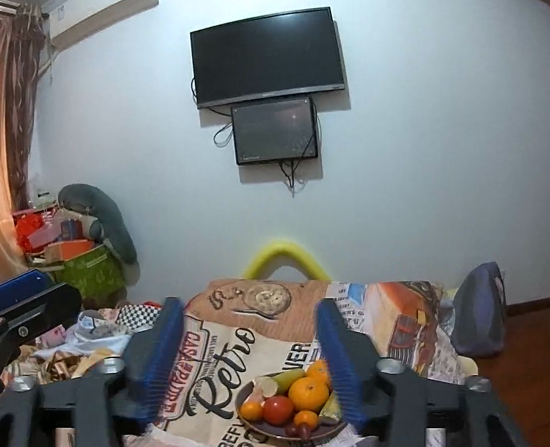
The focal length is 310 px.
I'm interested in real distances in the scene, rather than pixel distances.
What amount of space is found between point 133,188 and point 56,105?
2.983 feet

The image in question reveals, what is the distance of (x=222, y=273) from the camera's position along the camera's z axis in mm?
1676

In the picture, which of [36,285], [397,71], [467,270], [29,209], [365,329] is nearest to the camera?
[36,285]

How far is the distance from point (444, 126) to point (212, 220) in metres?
1.291

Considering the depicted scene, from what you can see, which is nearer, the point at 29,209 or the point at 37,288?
the point at 37,288

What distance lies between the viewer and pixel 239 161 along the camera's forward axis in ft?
4.775

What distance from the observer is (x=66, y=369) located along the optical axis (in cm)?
59.7

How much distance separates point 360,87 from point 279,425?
1400 millimetres

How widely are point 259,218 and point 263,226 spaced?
1.80 inches

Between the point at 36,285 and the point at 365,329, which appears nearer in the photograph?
the point at 36,285

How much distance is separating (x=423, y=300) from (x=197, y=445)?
24.23 inches

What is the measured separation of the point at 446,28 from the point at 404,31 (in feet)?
0.798

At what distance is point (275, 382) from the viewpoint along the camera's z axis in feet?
1.479

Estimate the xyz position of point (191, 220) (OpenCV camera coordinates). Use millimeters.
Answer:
(-447, -17, 1640)

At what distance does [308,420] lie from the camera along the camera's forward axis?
39.6 cm

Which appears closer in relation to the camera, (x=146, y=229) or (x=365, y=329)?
(x=365, y=329)

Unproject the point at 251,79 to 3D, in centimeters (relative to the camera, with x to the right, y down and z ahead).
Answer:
(-10.2, -68.1, 136.0)

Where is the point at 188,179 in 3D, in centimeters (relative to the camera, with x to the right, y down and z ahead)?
(-45.3, -23.4, 159.6)

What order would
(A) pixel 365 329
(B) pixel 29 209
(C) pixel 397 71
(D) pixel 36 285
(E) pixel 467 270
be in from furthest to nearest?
(B) pixel 29 209 > (E) pixel 467 270 > (C) pixel 397 71 > (A) pixel 365 329 > (D) pixel 36 285

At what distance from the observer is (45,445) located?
0.052 m

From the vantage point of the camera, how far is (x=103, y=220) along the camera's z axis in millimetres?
1569

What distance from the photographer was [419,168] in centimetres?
138.5

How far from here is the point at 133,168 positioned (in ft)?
5.361
